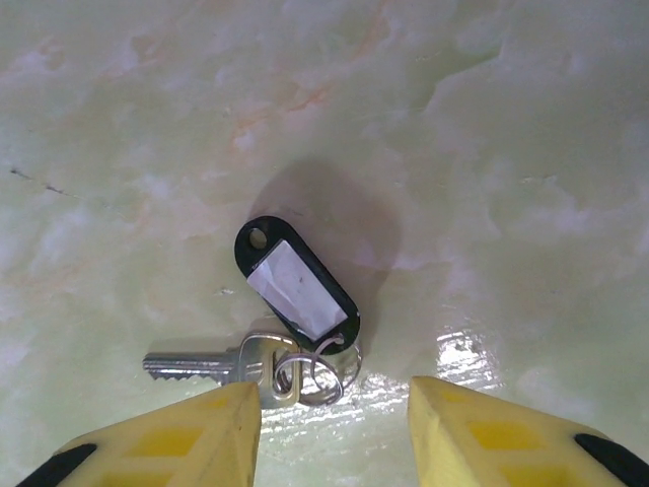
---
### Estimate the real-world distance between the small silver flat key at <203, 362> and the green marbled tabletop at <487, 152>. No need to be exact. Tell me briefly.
Around 111 millimeters, point to point.

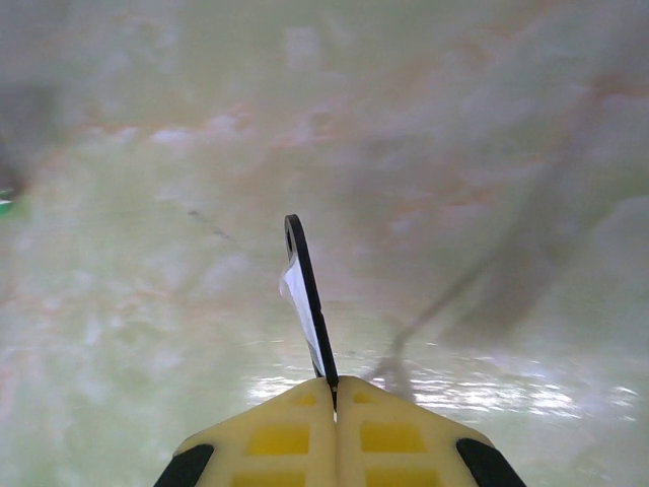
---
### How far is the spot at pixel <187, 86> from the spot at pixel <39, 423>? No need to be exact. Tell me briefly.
roughly 176 millimeters

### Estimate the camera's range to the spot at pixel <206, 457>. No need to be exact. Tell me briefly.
Roughly 61 millimeters.

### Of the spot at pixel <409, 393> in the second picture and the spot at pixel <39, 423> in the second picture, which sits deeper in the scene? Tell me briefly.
The spot at pixel <39, 423> in the second picture, I'd say.

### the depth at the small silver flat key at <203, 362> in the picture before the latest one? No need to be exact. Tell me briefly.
Depth: 130 millimeters.

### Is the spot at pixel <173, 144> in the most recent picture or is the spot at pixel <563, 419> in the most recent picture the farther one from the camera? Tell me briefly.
The spot at pixel <173, 144> in the most recent picture, it's more distant.

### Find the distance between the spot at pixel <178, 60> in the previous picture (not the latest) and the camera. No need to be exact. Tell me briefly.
It's 120 millimeters away.

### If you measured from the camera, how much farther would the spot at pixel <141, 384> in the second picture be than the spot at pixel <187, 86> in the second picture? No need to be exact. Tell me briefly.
25 millimeters.

